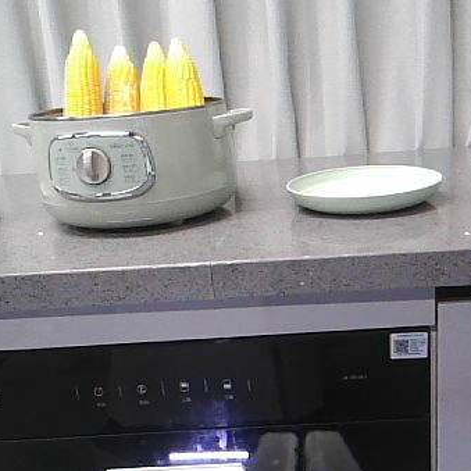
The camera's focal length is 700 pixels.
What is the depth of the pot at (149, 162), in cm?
82.1
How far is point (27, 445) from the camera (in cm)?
79.5
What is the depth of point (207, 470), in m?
0.804
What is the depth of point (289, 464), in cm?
10.3
